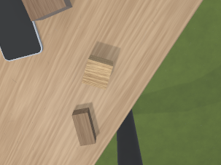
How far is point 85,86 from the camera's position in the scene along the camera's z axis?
16.45 inches

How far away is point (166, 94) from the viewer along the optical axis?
1.32 meters

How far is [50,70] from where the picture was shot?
410mm

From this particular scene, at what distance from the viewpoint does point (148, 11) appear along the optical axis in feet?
1.25

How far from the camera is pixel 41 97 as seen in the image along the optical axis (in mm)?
425

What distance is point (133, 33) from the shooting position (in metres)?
0.39

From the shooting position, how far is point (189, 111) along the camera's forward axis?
1.35m

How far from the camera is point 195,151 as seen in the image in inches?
56.09

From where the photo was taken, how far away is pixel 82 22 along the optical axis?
1.266ft

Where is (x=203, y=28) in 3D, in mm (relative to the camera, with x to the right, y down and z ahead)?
(464, -275, 1218)
